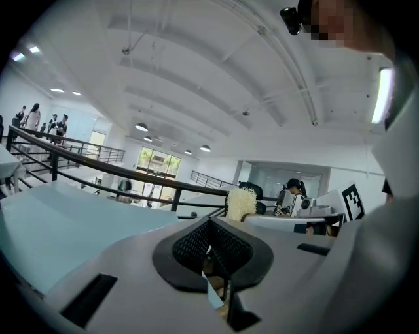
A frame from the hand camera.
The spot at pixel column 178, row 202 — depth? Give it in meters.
1.05
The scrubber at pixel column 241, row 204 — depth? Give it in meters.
0.12
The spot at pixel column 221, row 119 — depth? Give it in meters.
4.34
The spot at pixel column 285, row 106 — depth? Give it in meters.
2.20
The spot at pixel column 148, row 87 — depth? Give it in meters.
2.91
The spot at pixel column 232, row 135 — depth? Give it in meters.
5.37
